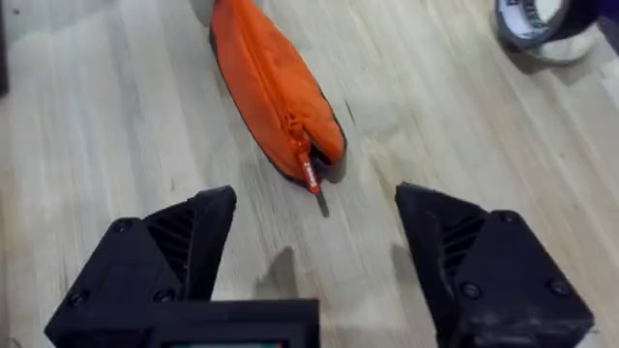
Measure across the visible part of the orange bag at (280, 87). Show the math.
True size ≈ 8.1 cm
Edge pixels: (240, 111), (309, 71)
Size in pixels = √((309 − 240)² + (111 − 71)²) = 80 px
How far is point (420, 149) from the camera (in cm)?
38.2
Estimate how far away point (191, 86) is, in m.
0.42
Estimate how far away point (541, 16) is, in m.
0.42
